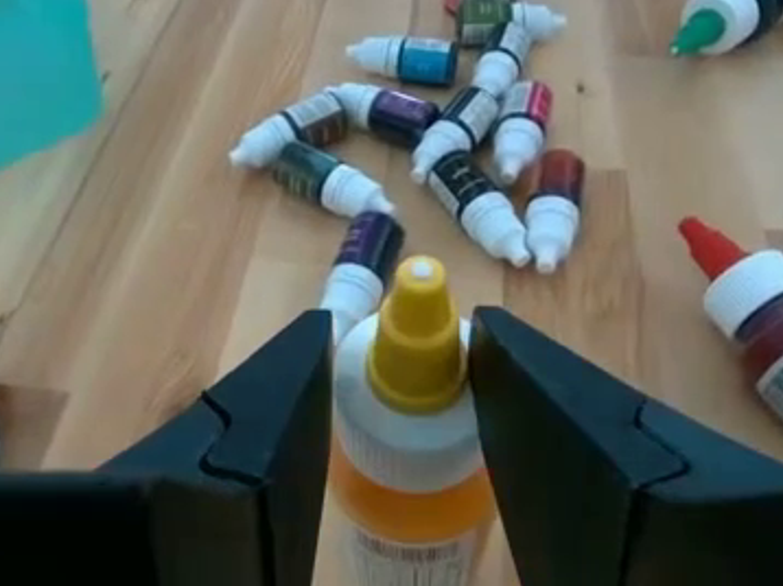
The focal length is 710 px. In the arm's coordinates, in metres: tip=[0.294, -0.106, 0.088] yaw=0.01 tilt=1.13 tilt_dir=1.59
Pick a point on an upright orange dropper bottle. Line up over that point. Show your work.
Upright orange dropper bottle: pixel (407, 455)
Going straight down, the gripper lands at: (407, 344)
Gap right in the image: about 0.000 m
Gap up in the image: about -0.016 m
Image right, in the arm's axes = (cos(yaw), sin(yaw)) = (cos(0.01), sin(0.01)) = (1.000, 0.010)
Image up, in the arm's axes = (-sin(yaw), cos(yaw)) = (-0.010, 1.000)
Move = gap right * image right + gap up * image up = 0.000 * (1.000, 0.010) + (-0.016) * (-0.010, 1.000) = (0.000, -0.016) m
Goal = tip + move = (0.294, -0.106) + (0.000, -0.016) = (0.294, -0.122) m
Length of the move = sqrt(0.000^2 + (-0.016)^2) = 0.016 m
Lined up already (within 0.02 m)? 0.016 < 0.02, so yes
